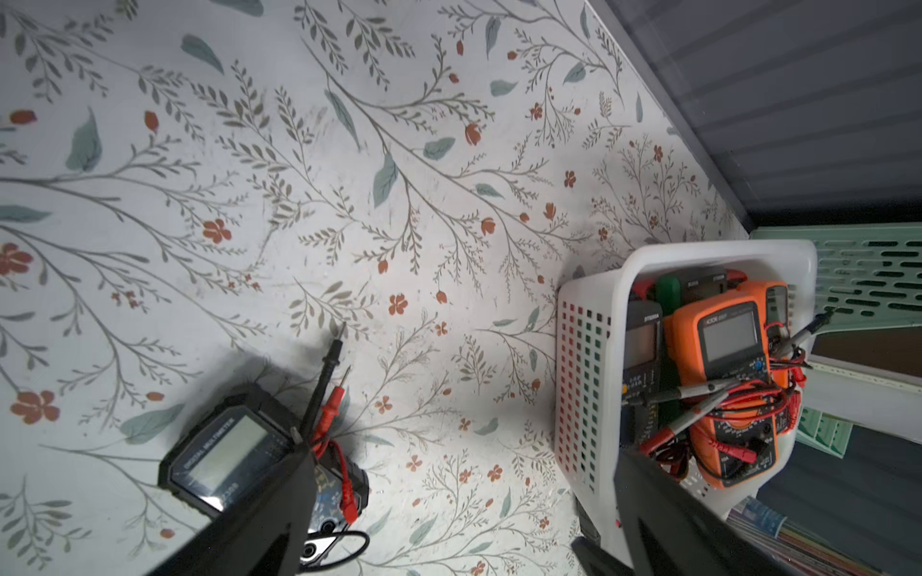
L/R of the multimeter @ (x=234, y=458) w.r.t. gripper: left
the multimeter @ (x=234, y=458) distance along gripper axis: 7 centimeters
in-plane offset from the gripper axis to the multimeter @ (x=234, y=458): left: 14 centimeters, down: 9 centimeters
